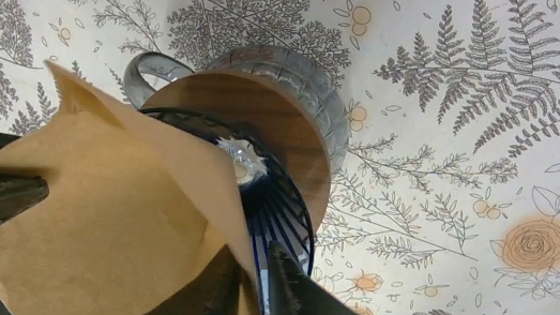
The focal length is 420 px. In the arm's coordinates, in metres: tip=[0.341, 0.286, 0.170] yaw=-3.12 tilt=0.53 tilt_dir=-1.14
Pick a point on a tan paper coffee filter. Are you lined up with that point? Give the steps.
Tan paper coffee filter: pixel (140, 209)
Where the gripper would land: (305, 141)
Error right in the picture: about -0.040 m
Error up in the picture: about 0.014 m, after correcting for the viewing angle (in raw pixels, the point is below the landing spot)
Picture right, in the arm's axes = (cos(yaw), sin(yaw)) = (cos(-3.12), sin(-3.12)) = (-1.000, -0.022)
Picture up, in the arm's axes = (-sin(yaw), cos(yaw)) = (0.022, -1.000)
Move = error right * picture right + error up * picture up = -0.040 * (-1.000, -0.022) + 0.014 * (0.022, -1.000) = (0.040, -0.013) m
New position = tip + move = (0.341, 0.286) + (0.040, -0.013) = (0.381, 0.273) m
Distance to move = sqrt(0.040^2 + (-0.013)^2) = 0.042 m
Lined up (within 0.02 m)? 0.042 >= 0.02, so no
